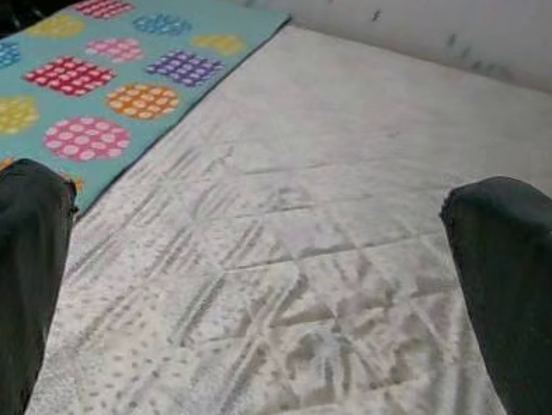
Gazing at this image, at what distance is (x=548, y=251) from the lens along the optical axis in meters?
0.080

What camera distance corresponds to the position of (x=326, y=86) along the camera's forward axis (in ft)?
3.664

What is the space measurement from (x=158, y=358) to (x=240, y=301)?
114mm

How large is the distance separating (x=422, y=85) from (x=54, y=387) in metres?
0.950

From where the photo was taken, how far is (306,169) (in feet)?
2.832

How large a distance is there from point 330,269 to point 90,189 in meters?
0.320

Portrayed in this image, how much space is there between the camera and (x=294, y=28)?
1.347 meters

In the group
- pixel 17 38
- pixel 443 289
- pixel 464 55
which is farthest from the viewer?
pixel 464 55

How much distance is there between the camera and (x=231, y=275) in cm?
65.8

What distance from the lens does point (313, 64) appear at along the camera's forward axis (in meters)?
1.200

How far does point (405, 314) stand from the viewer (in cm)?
65.9

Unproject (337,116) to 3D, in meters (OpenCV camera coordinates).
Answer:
(0.108, -0.161, 1.024)

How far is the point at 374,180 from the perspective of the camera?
0.871 metres

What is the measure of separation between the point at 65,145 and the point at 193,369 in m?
0.413

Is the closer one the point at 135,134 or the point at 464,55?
the point at 135,134

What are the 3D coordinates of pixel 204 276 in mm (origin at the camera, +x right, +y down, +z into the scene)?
(-81, 77, 648)

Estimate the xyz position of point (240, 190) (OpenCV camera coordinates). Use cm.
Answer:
(-4.9, -2.3, 79.0)

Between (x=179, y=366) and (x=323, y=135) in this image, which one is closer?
(x=179, y=366)

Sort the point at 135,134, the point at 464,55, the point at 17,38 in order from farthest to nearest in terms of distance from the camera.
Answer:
1. the point at 464,55
2. the point at 17,38
3. the point at 135,134

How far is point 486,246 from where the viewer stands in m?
0.096

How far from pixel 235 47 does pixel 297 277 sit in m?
0.666

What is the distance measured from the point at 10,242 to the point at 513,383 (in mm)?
74
